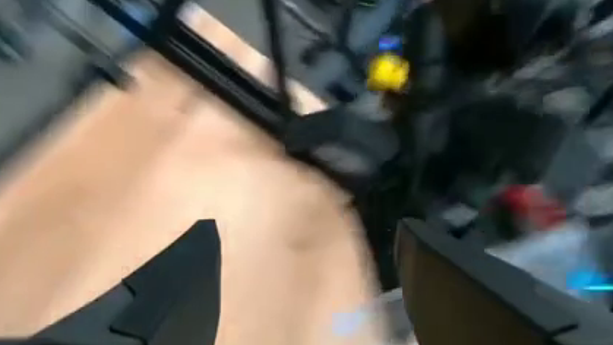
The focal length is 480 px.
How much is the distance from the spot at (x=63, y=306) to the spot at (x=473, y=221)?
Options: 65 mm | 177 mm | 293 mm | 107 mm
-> 293 mm
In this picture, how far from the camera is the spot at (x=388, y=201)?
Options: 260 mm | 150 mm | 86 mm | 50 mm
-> 260 mm
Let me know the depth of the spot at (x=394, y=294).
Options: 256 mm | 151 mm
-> 256 mm
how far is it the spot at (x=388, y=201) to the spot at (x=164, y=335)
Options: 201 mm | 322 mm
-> 201 mm
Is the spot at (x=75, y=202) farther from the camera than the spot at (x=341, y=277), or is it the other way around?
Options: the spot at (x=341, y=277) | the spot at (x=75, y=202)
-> the spot at (x=341, y=277)
